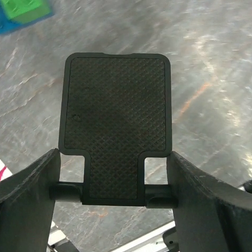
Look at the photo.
the black textured plate at pixel 117,122 width (real) (cm):
7.0
